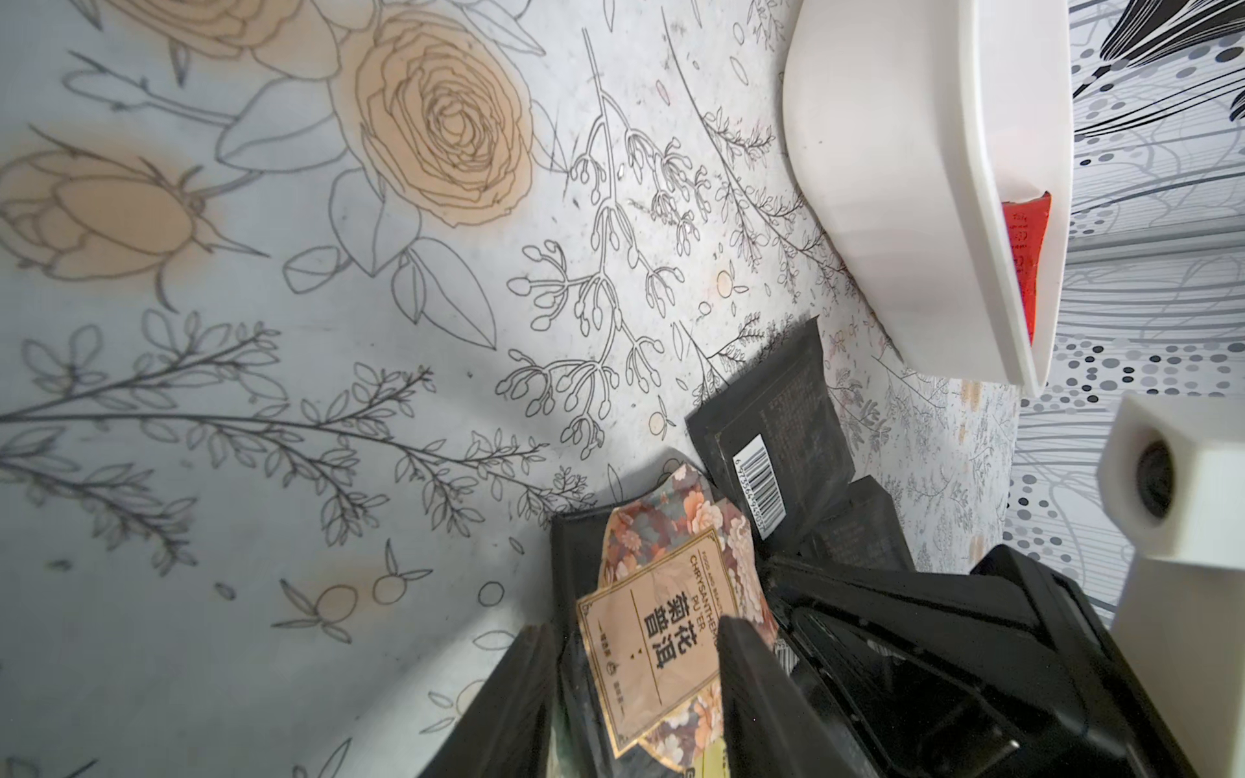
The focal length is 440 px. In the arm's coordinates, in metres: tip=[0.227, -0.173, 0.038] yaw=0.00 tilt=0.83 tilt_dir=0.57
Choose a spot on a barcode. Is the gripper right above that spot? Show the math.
Barcode: at (754, 465)
Spot straight below the gripper: (575, 603)
Offset right in the image ≈ 0.081 m
Offset up in the image ≈ 0.020 m
Image right, in the arm's axes = (cos(yaw), sin(yaw)) = (cos(0.00), sin(0.00)) = (1.000, 0.000)
Image up, in the arm's axes = (-sin(yaw), cos(yaw)) = (0.000, 1.000)
Move = offset right × image right + offset up × image up = 0.081 × (1.000, 0.000) + 0.020 × (0.000, 1.000) = (0.081, 0.020) m
Target = tip + move = (0.227, -0.173) + (0.081, 0.020) = (0.308, -0.153) m
Distance to move = √(0.081² + 0.020²) = 0.083 m
Lined up (within 0.02 m)? 0.083 ≥ 0.02, so no
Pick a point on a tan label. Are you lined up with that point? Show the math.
Tan label: at (650, 620)
Spot straight below the gripper: (575, 603)
Offset right in the image ≈ 0.021 m
Offset up in the image ≈ -0.009 m
Image right, in the arm's axes = (cos(yaw), sin(yaw)) = (cos(0.00), sin(0.00)) = (1.000, 0.000)
Image up, in the arm's axes = (-sin(yaw), cos(yaw)) = (0.000, 1.000)
Move = offset right × image right + offset up × image up = 0.021 × (1.000, 0.000) + (-0.009) × (0.000, 1.000) = (0.021, -0.009) m
Target = tip + move = (0.227, -0.173) + (0.021, -0.009) = (0.248, -0.182) m
Distance to move = √(0.021² + (-0.009)²) = 0.023 m
Lined up (within 0.02 m)? 0.023 ≥ 0.02, so no
